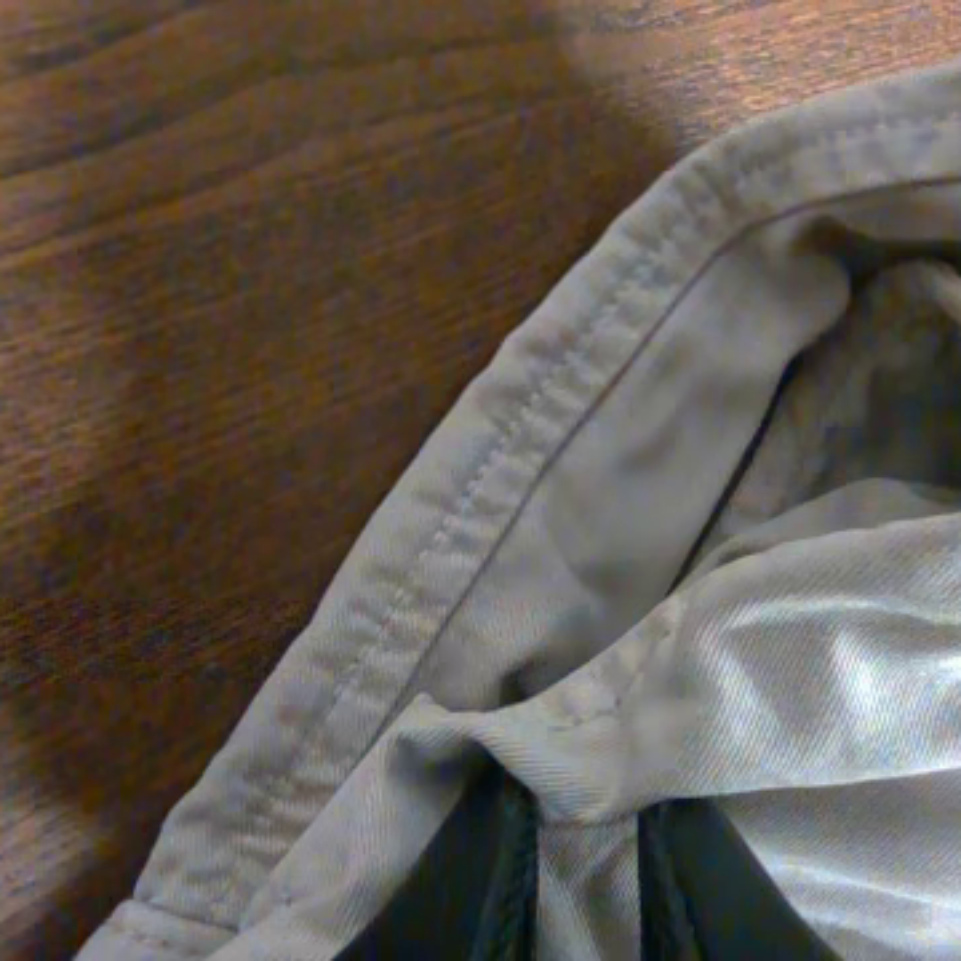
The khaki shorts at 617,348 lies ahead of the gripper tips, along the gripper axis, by 3.9 cm.
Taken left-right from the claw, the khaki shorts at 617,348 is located 0.4 cm right.
